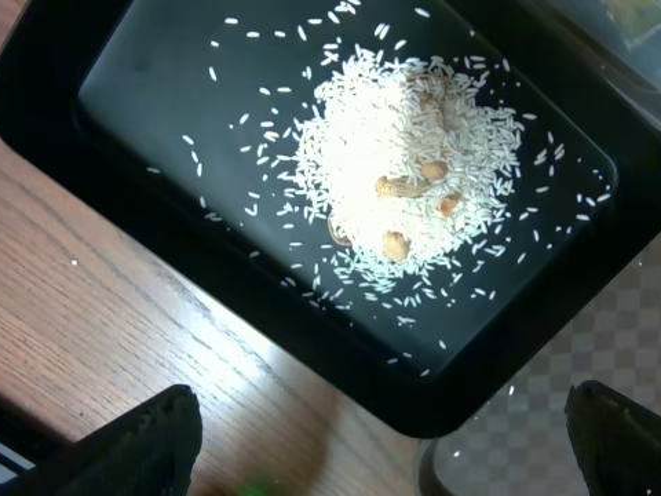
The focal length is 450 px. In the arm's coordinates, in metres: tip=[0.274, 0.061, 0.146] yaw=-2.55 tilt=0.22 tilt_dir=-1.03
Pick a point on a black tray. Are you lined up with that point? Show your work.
Black tray: pixel (94, 123)
Spot straight below the gripper: (376, 245)
Gap right in the image ~ -0.148 m
Gap up in the image ~ 0.063 m
Image right, in the arm's axes = (cos(yaw), sin(yaw)) = (cos(-2.55), sin(-2.55)) = (-0.830, -0.558)
Image up, in the arm's axes = (-sin(yaw), cos(yaw)) = (0.558, -0.830)
Move = gap right * image right + gap up * image up = -0.148 * (-0.830, -0.558) + 0.063 * (0.558, -0.830) = (0.158, 0.030) m
Goal = tip + move = (0.274, 0.061) + (0.158, 0.030) = (0.432, 0.091) m
Length of the move = sqrt(0.158**2 + 0.030**2) = 0.161 m
Lined up (within 0.02 m)? 0.161 >= 0.02, so no
